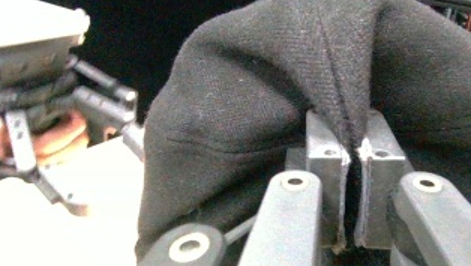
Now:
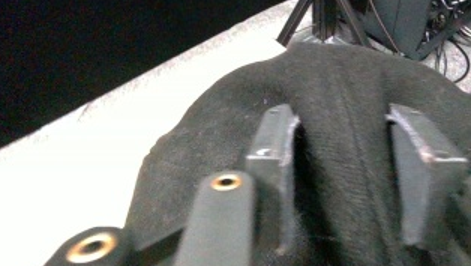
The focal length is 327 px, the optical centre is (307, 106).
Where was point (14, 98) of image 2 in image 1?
hidden
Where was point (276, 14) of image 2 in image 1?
hidden
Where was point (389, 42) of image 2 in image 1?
hidden
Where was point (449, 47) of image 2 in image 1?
hidden
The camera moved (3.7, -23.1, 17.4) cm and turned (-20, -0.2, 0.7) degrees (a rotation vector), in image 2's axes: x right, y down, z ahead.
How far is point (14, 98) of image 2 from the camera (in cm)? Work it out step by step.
Same point in image 1: hidden, so can't triangulate
Depth ≈ 86.6 cm
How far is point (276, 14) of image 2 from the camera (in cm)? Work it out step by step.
Same point in image 1: hidden, so can't triangulate
Depth ≈ 133.1 cm
